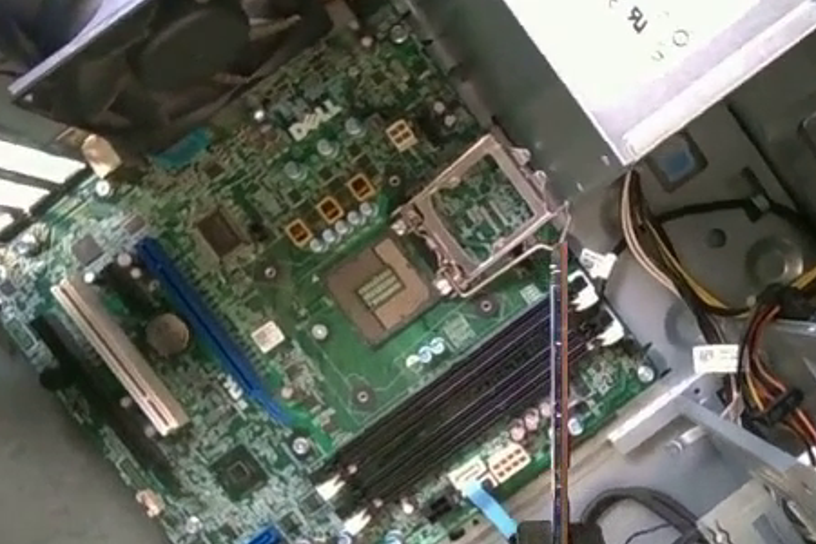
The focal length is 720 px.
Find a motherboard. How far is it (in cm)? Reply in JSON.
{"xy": [285, 316], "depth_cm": 34.7}
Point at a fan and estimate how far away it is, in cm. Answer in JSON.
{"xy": [149, 11], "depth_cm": 21.0}
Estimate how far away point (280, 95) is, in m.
0.342
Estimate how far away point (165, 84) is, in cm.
25.0
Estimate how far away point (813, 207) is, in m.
0.347
